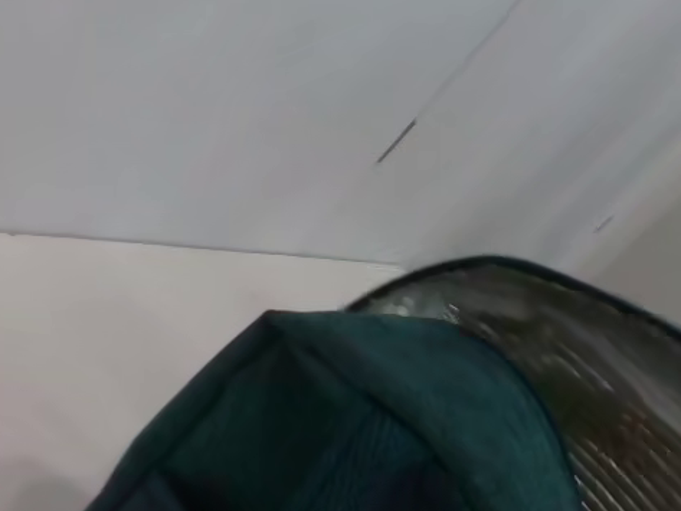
Subtracting the depth of the spot at pixel (62, 452) from that of the spot at pixel (318, 295) gives 32.7 cm.
Seen from the camera, the spot at pixel (359, 287) lies at a depth of 78.1 cm.
Of the spot at pixel (544, 72) and the spot at pixel (41, 452), the one sitting further away is the spot at pixel (544, 72).
The distance of the spot at pixel (107, 195) from the spot at pixel (62, 452) is about 16.8 cm.
From where the picture was taken, the spot at pixel (19, 357) is about 40.4 cm away.
